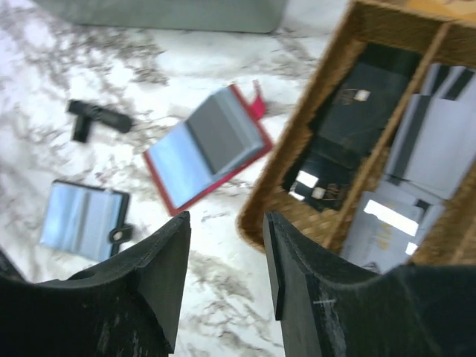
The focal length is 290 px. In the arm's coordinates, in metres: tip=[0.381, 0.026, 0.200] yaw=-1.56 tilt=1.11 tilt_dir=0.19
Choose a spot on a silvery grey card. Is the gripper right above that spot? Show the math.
Silvery grey card: pixel (379, 242)
Spot straight below the gripper: (294, 230)
Error right in the image ≈ 0.083 m
Error up in the image ≈ -0.014 m
Image right, in the arm's axes = (cos(yaw), sin(yaw)) = (cos(-1.56), sin(-1.56)) = (0.011, -1.000)
Image up, in the arm's axes = (-sin(yaw), cos(yaw)) = (1.000, 0.011)
Move = error right × image right + error up × image up = 0.083 × (0.011, -1.000) + (-0.014) × (1.000, 0.011) = (-0.013, -0.083) m
Goal = tip + move = (0.381, 0.026) + (-0.013, -0.083) = (0.368, -0.057) m
Length of the move = √((-0.013)² + (-0.083)²) = 0.084 m
Lined up (within 0.02 m)? 0.084 ≥ 0.02, so no
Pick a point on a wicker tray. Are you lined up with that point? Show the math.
Wicker tray: pixel (443, 40)
Spot straight below the gripper: (294, 230)
Error right in the image ≈ 0.152 m
Error up in the image ≈ 0.162 m
Image right, in the arm's axes = (cos(yaw), sin(yaw)) = (cos(-1.56), sin(-1.56)) = (0.011, -1.000)
Image up, in the arm's axes = (-sin(yaw), cos(yaw)) = (1.000, 0.011)
Move = error right × image right + error up × image up = 0.152 × (0.011, -1.000) + 0.162 × (1.000, 0.011) = (0.164, -0.150) m
Goal = tip + move = (0.381, 0.026) + (0.164, -0.150) = (0.545, -0.124) m
Length of the move = √(0.164² + (-0.150)²) = 0.222 m
Lined up (within 0.02 m)? 0.222 ≥ 0.02, so no
